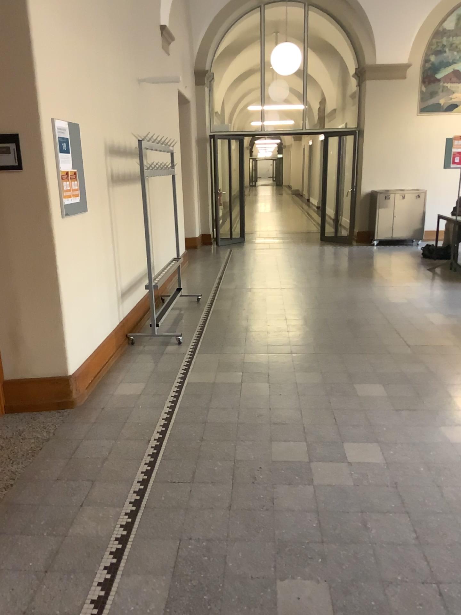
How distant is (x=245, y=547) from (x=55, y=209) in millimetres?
2208

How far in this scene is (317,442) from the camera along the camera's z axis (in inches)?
114

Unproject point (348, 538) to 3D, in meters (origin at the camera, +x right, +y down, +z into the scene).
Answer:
(0.50, 1.00, 2.13)

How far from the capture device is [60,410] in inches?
131

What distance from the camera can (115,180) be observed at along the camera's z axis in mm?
4613

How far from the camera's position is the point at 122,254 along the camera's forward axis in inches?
189

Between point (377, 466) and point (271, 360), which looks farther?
point (271, 360)

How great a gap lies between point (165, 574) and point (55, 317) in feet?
5.95

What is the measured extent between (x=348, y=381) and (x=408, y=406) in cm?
51

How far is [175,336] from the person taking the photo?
466 cm

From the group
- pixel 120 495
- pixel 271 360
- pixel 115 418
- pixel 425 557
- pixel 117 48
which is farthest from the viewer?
pixel 117 48

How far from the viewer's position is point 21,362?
332cm

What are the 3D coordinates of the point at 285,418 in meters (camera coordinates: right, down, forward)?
(0.35, 0.73, 3.18)

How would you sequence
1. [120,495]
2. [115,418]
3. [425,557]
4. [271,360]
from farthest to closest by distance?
[271,360], [115,418], [120,495], [425,557]

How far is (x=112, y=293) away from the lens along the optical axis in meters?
4.43

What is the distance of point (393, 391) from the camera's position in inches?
137

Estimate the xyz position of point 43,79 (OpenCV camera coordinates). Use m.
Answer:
(-1.08, -1.28, 2.94)

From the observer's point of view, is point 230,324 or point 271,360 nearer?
point 271,360

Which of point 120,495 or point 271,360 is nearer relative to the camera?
point 120,495

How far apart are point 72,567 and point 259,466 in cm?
104

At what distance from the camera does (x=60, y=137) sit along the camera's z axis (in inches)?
124

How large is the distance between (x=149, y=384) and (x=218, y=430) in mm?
844

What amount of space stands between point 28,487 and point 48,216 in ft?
5.10
